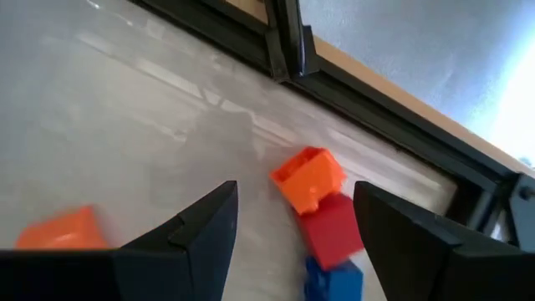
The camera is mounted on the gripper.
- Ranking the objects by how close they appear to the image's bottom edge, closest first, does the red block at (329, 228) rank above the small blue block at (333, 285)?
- No.
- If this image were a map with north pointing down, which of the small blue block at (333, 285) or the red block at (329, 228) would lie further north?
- The small blue block.
